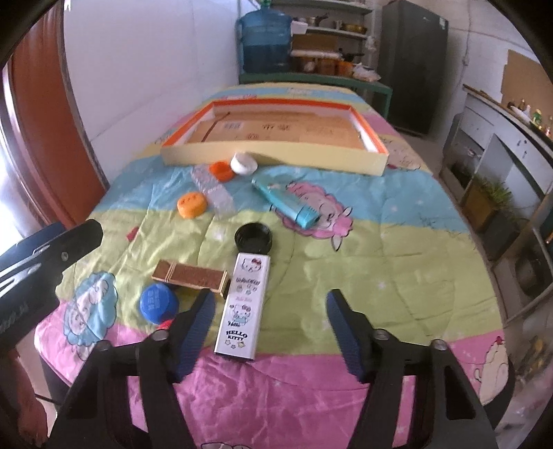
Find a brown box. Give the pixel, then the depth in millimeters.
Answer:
(190, 274), 144 millimeters

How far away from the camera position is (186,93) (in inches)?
17.43

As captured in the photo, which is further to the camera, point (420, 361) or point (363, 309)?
point (363, 309)

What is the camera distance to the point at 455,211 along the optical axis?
21.1 cm

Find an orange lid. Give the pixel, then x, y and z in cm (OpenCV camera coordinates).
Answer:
(192, 205), at (-7.9, -3.1, 19.9)

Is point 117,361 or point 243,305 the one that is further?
point 243,305

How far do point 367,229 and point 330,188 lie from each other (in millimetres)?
64

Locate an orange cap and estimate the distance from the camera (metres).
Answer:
(221, 170), 0.235 metres

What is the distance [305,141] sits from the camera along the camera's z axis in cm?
29.7

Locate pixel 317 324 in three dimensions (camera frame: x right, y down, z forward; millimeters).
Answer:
(30, 60, 136)

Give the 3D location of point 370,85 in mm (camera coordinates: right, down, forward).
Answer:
(508, -784, 819)

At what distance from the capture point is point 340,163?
242 mm

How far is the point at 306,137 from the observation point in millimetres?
305

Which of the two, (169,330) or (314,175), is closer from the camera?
(169,330)

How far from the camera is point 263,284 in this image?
146mm

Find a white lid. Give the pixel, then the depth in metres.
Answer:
(243, 163), 0.233 metres

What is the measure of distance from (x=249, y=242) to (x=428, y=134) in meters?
2.575

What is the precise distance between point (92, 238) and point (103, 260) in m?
0.094

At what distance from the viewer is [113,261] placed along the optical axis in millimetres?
167

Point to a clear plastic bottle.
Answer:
(212, 188)

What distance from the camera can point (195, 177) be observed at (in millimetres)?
220

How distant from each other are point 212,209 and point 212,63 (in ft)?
2.276

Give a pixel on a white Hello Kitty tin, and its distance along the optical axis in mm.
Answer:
[241, 307], 134 mm
